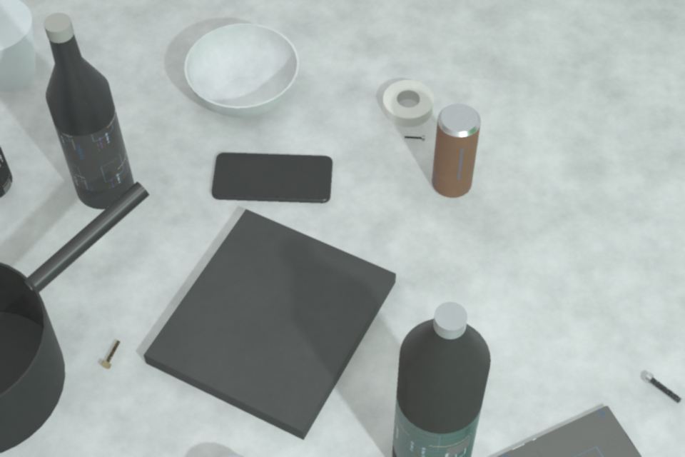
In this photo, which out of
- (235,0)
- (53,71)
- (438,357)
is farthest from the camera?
(235,0)

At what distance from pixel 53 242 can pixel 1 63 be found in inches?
10.71

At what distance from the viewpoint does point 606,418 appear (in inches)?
51.29

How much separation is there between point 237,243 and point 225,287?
66mm

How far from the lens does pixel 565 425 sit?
1.30 metres

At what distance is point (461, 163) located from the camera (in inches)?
56.26

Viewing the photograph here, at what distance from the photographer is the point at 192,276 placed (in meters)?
1.43

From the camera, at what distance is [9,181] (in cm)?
149.5

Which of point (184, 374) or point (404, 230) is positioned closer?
point (184, 374)

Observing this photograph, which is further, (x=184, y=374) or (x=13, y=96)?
(x=13, y=96)

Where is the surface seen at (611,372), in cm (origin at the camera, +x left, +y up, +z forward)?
(-31.8, -17.0, 134.7)

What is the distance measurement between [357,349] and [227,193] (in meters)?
0.28

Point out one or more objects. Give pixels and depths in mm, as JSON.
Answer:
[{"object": "bottle", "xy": [440, 386], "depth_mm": 1066}]

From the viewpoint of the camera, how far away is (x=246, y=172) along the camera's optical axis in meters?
1.51

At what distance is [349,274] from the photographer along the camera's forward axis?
55.16 inches

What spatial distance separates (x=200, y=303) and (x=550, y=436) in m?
0.44

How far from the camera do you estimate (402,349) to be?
1096mm

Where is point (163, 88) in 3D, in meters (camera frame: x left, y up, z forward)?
(0.253, 0.198, 1.607)
